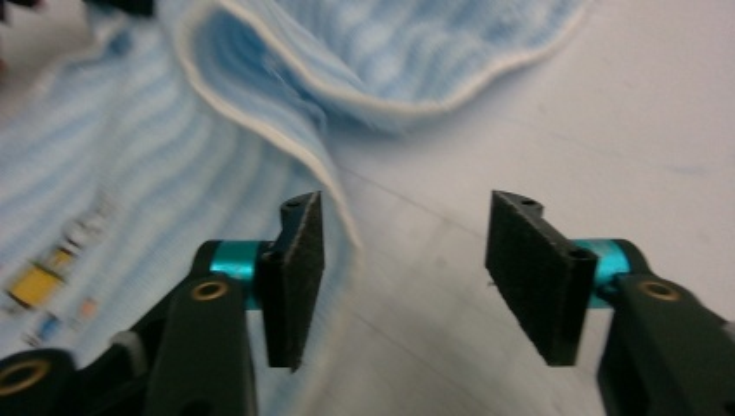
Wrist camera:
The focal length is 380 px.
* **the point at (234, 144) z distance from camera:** 18cm
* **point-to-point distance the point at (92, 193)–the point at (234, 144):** 7cm
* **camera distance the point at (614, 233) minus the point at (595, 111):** -3cm
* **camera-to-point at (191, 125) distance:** 19cm
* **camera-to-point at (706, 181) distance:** 13cm
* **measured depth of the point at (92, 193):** 18cm
